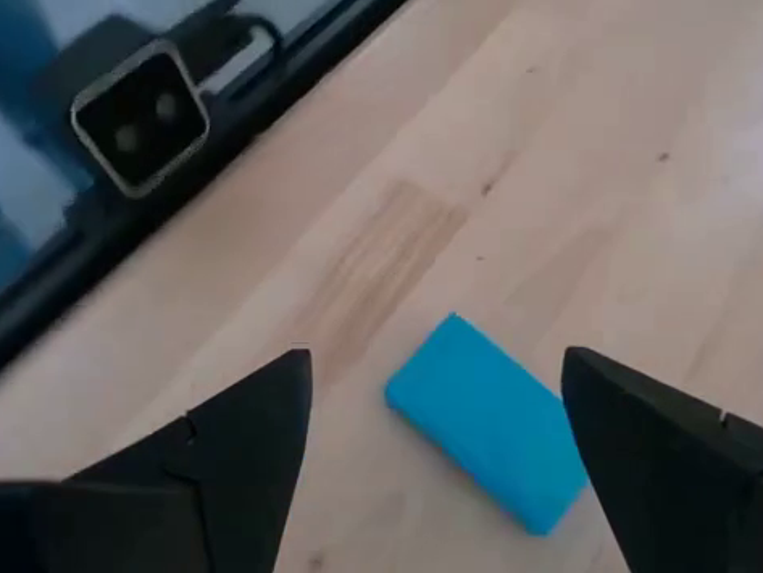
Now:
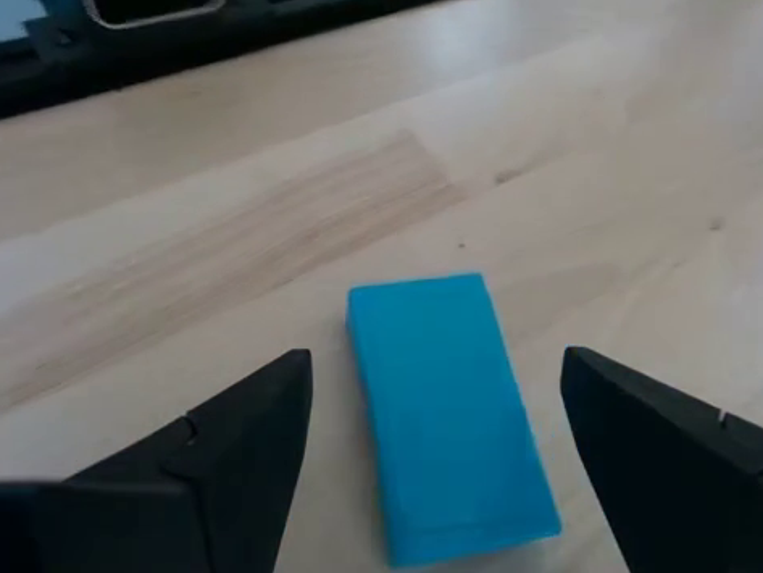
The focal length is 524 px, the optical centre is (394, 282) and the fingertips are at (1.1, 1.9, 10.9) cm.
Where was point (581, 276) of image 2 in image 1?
[573, 248]
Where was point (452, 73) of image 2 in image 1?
[409, 106]
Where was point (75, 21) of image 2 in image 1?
[107, 194]
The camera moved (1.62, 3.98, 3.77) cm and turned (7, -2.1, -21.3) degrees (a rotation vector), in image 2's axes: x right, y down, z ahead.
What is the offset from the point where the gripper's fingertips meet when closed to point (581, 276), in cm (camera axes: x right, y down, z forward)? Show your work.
In image 1: (573, 248)
Lens distortion: small
Without the rotation = (573, 248) rotated by (-7, 2.1, 21.3) degrees = (584, 383)
Shift in y = 383 − 276 = 107 px
Pixels from centre = 383 − 282 = 101 px
Depth = (focal length × move down − pixels from centre × move ahead) / shift = (524 × 3.98 − 101 × 3.77) / 107 = (2085.52 − 380.77) / 107 = 1704.75 / 107 = 15.9 cm
Right of the camera = (x − centre x) × depth / focal length = (581 − 394) × 15.9 / 524 = 5.7 cm
Down from the camera = (y − centre y) × depth / focal length = (276 − 282) × 15.9 / 524 = -0.2 cm
From the fingertips = (right, down, depth) − fingertips = (5.7, -0.2, 15.9) − (1.1, 1.9, 10.9) = (4.6, -2.1, 5.0) cm
Is that point where the fingertips would close? no
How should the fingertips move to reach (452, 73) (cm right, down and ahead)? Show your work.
In image 1: (409, 106)
Lens distortion: small
Without the rotation = (409, 106) rotated by (-7, 2.1, 21.3) degrees = (477, 193)
Shift in y = 193 − 73 = 120 px
Pixels from centre = 193 − 282 = -89 px
Depth = (focal length × move down − pixels from centre × move ahead) / shift = (524 × 3.98 − (-89) × 3.77) / 120 = (2085.52 − (-335.53)) / 120 = 2421.05 / 120 = 20.2 cm
Right of the camera = (x − centre x) × depth / focal length = (452 − 394) × 20.2 / 524 = 2.2 cm
Down from the camera = (y − centre y) × depth / focal length = (73 − 282) × 20.2 / 524 = -8.1 cm
From the fingertips = (right, down, depth) − fingertips = (2.2, -8.1, 20.2) − (1.1, 1.9, 10.9) = (1.1, -10.0, 9.3) cm
Is that point where the fingertips would close? no
